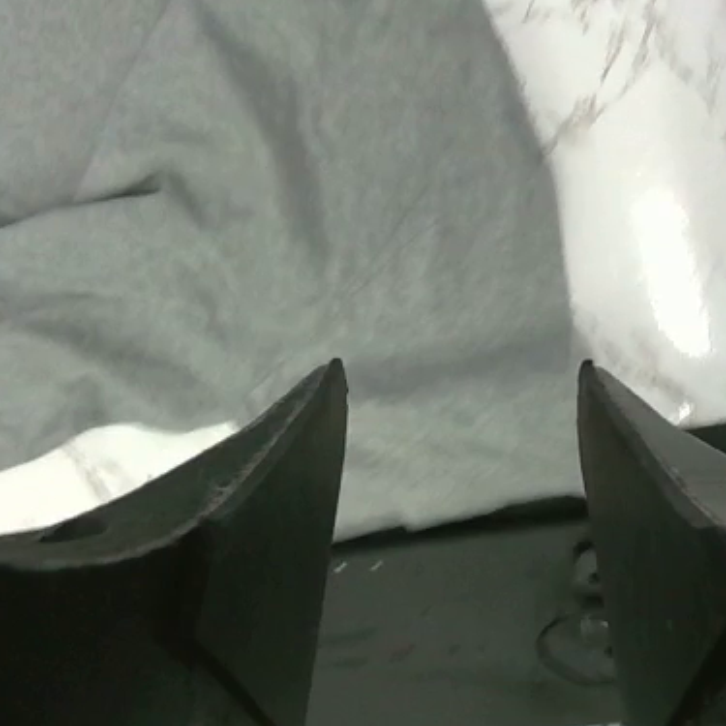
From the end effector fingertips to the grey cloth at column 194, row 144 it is 11.4 in.
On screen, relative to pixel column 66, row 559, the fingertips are higher.
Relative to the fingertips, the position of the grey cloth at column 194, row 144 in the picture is higher.
